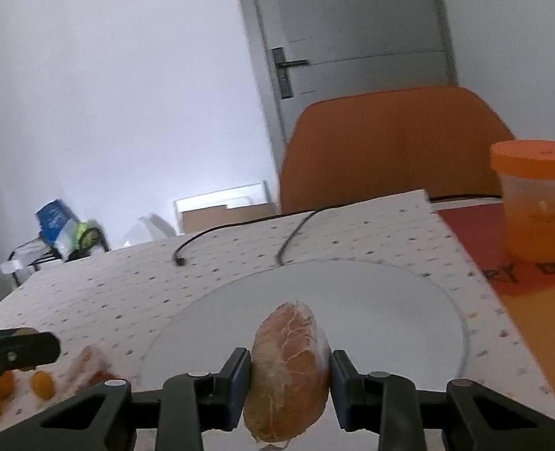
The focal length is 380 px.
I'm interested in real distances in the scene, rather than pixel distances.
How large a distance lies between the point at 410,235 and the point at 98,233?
1889 millimetres

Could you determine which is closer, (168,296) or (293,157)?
(168,296)

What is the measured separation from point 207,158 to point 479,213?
1499mm

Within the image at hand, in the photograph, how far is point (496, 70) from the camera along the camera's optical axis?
1.123m

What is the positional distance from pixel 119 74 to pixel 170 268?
1590 millimetres

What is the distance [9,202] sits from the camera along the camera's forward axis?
1.978 m

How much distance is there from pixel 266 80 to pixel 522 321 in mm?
1576

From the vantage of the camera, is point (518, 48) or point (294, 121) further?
point (294, 121)

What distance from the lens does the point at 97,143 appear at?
1.816m

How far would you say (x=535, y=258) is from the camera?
313mm

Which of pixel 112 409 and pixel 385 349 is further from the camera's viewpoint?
pixel 385 349

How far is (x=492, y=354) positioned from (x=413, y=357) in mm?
57

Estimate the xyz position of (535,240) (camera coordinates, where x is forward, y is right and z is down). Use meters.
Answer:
(0.308, 0.246, 0.008)

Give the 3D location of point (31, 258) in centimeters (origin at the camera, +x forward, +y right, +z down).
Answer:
(184.7, -139.7, 14.6)

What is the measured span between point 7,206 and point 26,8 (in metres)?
1.215

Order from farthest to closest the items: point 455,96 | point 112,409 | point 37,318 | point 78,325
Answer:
point 455,96 → point 37,318 → point 78,325 → point 112,409

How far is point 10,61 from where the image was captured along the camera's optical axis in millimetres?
1684

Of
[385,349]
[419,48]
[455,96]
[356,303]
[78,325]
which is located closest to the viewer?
[385,349]

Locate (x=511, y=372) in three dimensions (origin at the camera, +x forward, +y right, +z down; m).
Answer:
(0.193, 0.145, 0.087)

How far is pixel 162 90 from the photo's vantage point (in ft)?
5.578

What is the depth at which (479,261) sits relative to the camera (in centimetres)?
34.3

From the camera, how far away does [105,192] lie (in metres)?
1.901

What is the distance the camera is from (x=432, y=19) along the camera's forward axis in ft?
4.748
